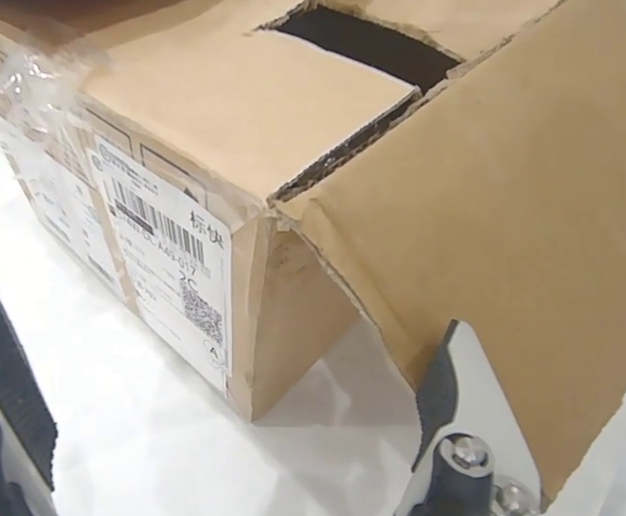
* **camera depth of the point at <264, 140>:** 5.6in
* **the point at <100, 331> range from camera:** 10.5in
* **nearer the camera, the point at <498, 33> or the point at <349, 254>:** the point at <349, 254>
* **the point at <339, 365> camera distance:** 10.8in
